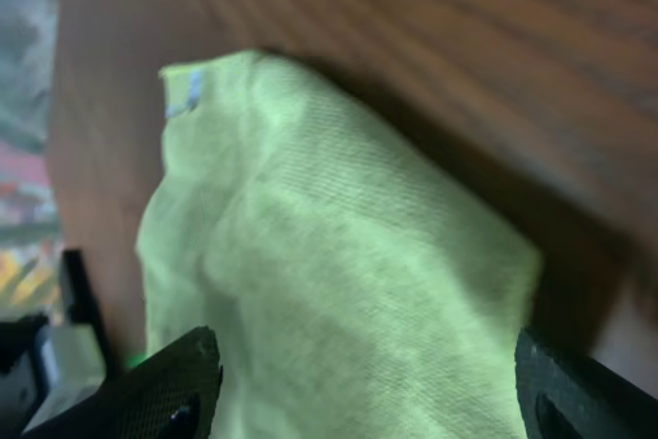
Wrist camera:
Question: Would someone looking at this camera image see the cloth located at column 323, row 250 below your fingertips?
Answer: No.

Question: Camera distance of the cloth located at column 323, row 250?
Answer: Somewhere near 7.1 inches.

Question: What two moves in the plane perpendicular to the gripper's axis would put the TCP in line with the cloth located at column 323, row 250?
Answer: It's 0.7 inches left and 0.9 inches down in the gripper's frame.

